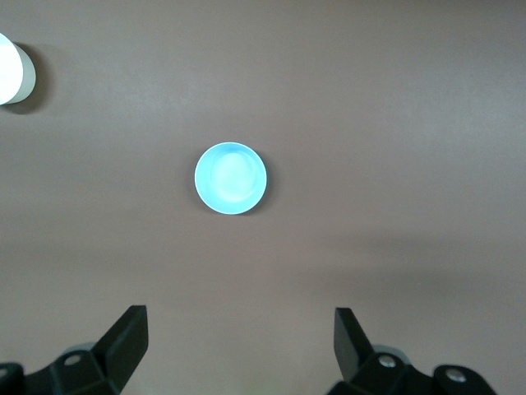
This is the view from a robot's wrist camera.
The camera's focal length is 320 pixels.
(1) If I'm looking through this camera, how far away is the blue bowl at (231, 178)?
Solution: 571 mm
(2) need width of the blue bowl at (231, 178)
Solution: 125 mm
